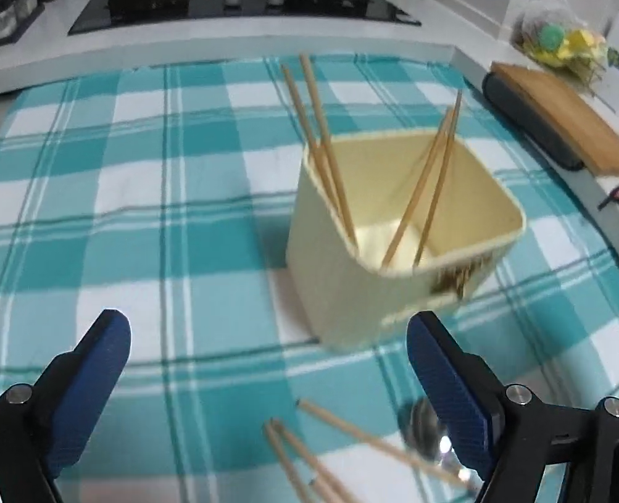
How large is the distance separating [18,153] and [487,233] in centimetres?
56.3

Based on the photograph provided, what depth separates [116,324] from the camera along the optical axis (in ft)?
0.33

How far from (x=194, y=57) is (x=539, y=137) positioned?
1.952 feet

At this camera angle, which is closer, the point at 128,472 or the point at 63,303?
the point at 128,472

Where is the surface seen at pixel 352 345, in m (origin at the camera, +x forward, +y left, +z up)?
(0.300, -0.036, -0.076)

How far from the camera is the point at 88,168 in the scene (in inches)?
15.42

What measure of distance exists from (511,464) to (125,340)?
4.35 inches

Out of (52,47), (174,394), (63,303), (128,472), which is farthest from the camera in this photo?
(52,47)

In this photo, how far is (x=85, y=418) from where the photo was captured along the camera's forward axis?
7.6 centimetres

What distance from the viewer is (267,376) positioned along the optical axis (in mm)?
290

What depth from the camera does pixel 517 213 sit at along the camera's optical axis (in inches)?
10.74

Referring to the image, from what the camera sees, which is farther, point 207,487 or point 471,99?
point 471,99

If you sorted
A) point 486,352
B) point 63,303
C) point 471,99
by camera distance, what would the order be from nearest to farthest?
point 63,303 → point 486,352 → point 471,99

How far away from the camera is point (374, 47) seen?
640 millimetres

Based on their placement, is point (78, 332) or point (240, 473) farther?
point (78, 332)

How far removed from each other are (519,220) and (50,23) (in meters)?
0.88

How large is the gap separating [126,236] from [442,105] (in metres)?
0.54

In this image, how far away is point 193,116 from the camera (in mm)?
476

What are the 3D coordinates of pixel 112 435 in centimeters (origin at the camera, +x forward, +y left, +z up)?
(23.5, 14.2, -14.3)

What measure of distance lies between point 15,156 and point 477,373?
54.6 cm

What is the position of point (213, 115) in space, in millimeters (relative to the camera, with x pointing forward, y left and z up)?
(482, 128, 184)

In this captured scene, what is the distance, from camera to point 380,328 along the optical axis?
288 millimetres

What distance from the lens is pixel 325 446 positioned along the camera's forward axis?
26.2 centimetres
